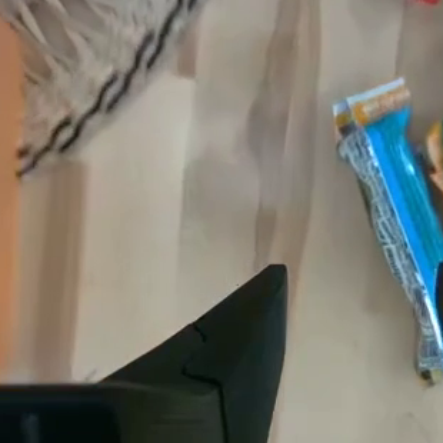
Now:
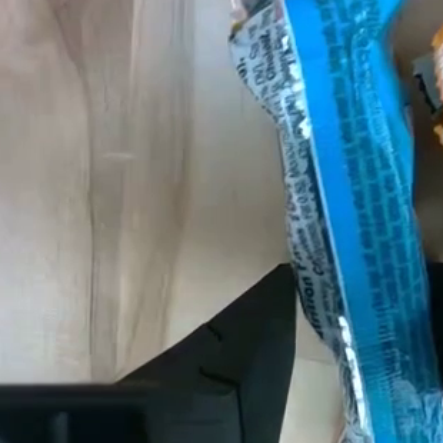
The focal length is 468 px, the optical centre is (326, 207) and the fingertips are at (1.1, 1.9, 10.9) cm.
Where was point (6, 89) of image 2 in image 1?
[223, 172]
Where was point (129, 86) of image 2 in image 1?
[282, 167]
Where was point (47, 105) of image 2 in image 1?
[240, 178]
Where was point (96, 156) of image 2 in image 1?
[262, 200]
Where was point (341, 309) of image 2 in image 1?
[409, 256]
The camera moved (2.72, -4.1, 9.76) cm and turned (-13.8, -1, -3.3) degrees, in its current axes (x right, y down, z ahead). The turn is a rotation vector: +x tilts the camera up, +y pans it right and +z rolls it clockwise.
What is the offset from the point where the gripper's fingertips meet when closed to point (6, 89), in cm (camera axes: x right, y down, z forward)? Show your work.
In image 1: (223, 172)
Lens distortion: small
Corrected for the turn = (223, 172) rotated by (13.8, 1, 3.3) degrees = (232, 49)
Shift in x = 232 - 6 = 226 px
Pixels from centre = 232 - 326 = -94 px
Depth = (focal length * move right - pixels from centre * move ahead) / shift = (468 * 2.72 - (-94) * 9.76) / 226 = (1272.96 - (-917.44)) / 226 = 2190.4 / 226 = 9.7 cm
Right of the camera = (x - centre x) * depth / focal length = (6 - 326) * 9.7 / 468 = -6.6 cm
Down from the camera = (y - centre y) * depth / focal length = (89 - 207) * 9.7 / 468 = -2.4 cm
From the fingertips = (right, down, depth) - fingertips = (-6.6, -2.4, 9.7) - (1.1, 1.9, 10.9) = (-7.7, -4.3, -1.2) cm
Between the fingers? no
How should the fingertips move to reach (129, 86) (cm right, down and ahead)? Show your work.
In image 1: (282, 167)
Lens distortion: small
Corrected for the turn = (282, 167) rotated by (13.8, 1, 3.3) degrees = (294, 47)
Shift in x = 294 - 129 = 165 px
Pixels from centre = 294 - 326 = -32 px
Depth = (focal length * move right - pixels from centre * move ahead) / shift = (468 * 2.72 - (-32) * 9.76) / 165 = (1272.96 - (-312.32)) / 165 = 1585.28 / 165 = 9.6 cm
Right of the camera = (x - centre x) * depth / focal length = (129 - 326) * 9.6 / 468 = -4.0 cm
Down from the camera = (y - centre y) * depth / focal length = (86 - 207) * 9.6 / 468 = -2.5 cm
From the fingertips = (right, down, depth) - fingertips = (-4.0, -2.5, 9.6) - (1.1, 1.9, 10.9) = (-5.1, -4.4, -1.3) cm
Between the fingers? no
